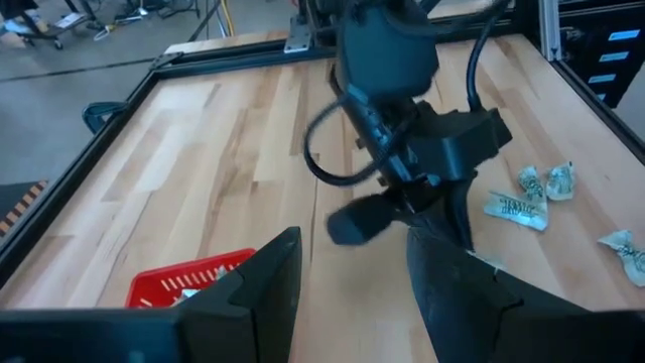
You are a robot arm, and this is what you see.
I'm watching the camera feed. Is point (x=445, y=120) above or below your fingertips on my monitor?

Point (x=445, y=120) appears above the fingertips in the picture.

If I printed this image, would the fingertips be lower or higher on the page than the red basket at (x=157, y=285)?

The fingertips are higher in the image.

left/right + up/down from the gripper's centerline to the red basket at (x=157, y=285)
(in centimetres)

Translate 16.1 centimeters left and 12.9 centimeters down.

